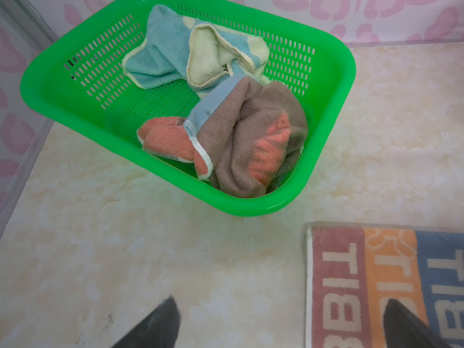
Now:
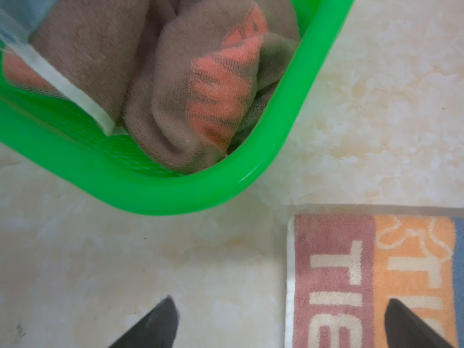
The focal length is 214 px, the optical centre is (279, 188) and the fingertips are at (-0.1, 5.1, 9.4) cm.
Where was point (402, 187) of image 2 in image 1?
[378, 215]
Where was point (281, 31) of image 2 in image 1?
[297, 123]
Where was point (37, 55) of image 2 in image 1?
[196, 141]
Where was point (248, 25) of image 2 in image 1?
[279, 121]
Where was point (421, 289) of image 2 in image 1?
[398, 278]
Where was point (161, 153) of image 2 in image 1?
[235, 188]
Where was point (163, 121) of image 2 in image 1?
[237, 171]
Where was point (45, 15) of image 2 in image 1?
[202, 124]
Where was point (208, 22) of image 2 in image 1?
[260, 121]
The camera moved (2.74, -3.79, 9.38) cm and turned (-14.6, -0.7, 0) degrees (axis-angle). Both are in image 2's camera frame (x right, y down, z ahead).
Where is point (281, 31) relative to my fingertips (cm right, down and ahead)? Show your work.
Same point in image 1: (297, 123)
Lens distortion: small, but non-square pixels can throw off triangulation
Depth ≈ 18.2 cm
Right of the camera ≈ 0.3 cm
Down from the camera ≈ -12.5 cm
From the fingertips = (right, down, depth) - fingertips = (0.3, -12.5, 18.2) - (-0.1, 5.1, 9.4) = (0.4, -17.6, 8.8) cm
If I closed now, would that point be between the fingertips? no
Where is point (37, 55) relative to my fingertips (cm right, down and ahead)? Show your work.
Same point in image 1: (196, 141)
Lens distortion: small
With the camera's turn undone = (196, 141) rotated by (14.6, 0.7, 0) degrees = (191, 79)
Parallax in x = 191 - 37 = 154 px
Pixels from centre = 191 - 279 = -88 px
Depth = (focal length * move right - pixels from centre * move ahead) / parallax = (214 * 2.74 - (-88) * 9.38) / 154 = (586.36 - (-825.44)) / 154 = 1411.8 / 154 = 9.2 cm
Right of the camera ≈ -10.4 cm
Down from the camera ≈ -5.4 cm
From the fingertips = (right, down, depth) - fingertips = (-10.4, -5.4, 9.2) - (-0.1, 5.1, 9.4) = (-10.3, -10.5, -0.2) cm
If I closed now, would that point be between the fingertips? no
